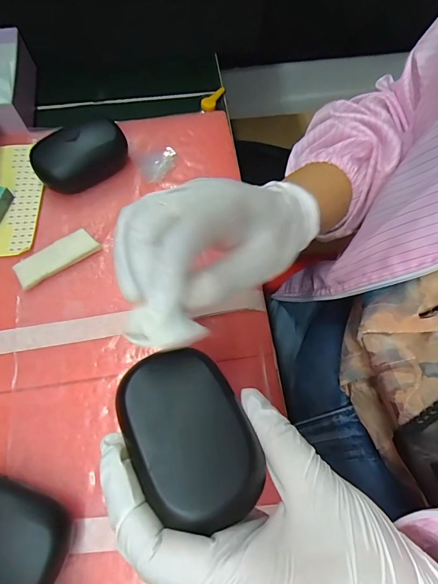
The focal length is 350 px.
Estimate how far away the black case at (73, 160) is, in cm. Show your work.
Edges: (37, 176), (123, 133)
True size ≈ 8.9 cm
Apparent size = √((123 − 37)² + (176 − 133)²) = 96 px
Depth = focal length × true size / apparent size = 350 × 8.9 / 96 = 32.4 cm
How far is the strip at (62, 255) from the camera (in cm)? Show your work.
Edges: (17, 279), (92, 237)
True size ≈ 7.3 cm
Apparent size = √((92 − 17)² + (279 − 237)²) = 86 px
Depth = focal length × true size / apparent size = 350 × 7.3 / 86 = 29.7 cm
